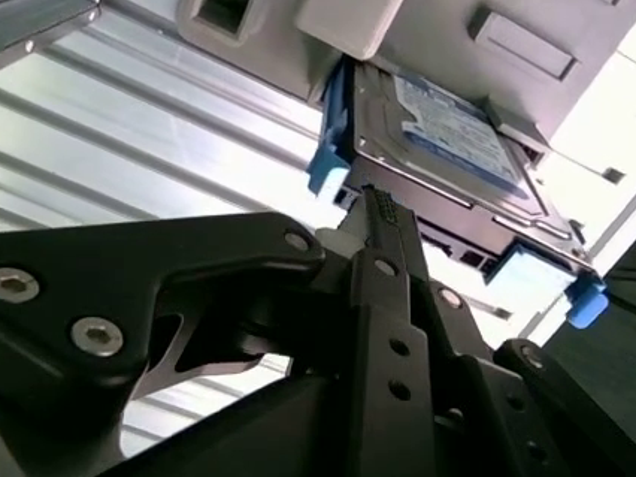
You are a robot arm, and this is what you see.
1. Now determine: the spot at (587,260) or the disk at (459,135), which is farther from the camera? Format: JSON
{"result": "disk at (459,135)"}
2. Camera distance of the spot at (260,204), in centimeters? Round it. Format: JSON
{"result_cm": 38}
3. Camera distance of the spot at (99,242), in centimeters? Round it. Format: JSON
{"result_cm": 9}
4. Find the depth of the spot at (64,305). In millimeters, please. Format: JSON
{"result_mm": 76}
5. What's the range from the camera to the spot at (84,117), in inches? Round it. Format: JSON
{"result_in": 14}
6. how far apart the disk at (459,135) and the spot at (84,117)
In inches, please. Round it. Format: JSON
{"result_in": 9}
